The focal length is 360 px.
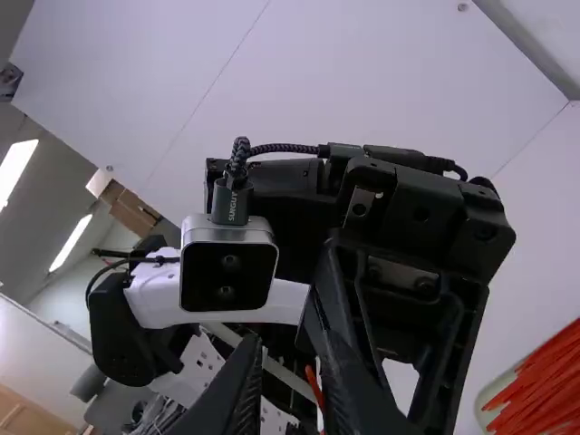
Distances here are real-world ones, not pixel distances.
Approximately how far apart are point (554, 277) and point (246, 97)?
2.098 ft

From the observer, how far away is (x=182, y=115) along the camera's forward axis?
30.70 inches

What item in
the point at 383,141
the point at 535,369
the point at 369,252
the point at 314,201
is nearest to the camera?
the point at 369,252

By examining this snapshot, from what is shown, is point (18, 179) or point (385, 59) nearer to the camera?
point (385, 59)

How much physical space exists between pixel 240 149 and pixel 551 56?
83.4 centimetres

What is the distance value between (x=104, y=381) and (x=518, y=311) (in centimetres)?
291.0

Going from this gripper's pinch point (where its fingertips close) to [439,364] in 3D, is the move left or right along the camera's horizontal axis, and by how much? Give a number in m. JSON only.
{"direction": "right", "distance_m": 0.049}

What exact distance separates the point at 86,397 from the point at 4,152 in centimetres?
184.9

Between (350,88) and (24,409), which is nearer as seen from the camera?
(350,88)

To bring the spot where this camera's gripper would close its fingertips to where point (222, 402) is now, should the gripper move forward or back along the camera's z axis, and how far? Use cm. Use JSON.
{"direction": "back", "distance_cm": 3.5}

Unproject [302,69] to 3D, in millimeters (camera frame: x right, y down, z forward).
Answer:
(23, -316, 736)

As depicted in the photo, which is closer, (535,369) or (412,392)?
(535,369)

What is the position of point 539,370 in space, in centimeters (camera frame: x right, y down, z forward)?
(30.3, 18.1, 42.9)

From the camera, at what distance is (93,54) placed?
0.747 m

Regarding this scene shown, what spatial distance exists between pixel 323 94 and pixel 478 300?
0.685 metres

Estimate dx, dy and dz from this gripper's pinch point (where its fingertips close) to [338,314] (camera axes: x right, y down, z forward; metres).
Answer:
(0.016, -0.001, 0.033)

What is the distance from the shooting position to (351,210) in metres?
0.152

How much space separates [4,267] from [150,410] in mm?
2831

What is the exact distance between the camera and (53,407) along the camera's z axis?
3.210 m

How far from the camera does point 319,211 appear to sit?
167mm

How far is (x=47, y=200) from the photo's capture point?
351.7 centimetres

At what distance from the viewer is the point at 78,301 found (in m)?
4.213

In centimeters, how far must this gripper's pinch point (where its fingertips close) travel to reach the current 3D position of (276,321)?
20.5

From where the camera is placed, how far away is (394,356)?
0.145 metres

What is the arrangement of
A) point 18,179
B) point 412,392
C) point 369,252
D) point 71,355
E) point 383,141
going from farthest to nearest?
point 71,355 → point 18,179 → point 383,141 → point 412,392 → point 369,252

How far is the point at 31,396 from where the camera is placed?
317.8cm

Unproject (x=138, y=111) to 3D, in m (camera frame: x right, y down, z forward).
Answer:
(-0.338, -0.245, 0.781)
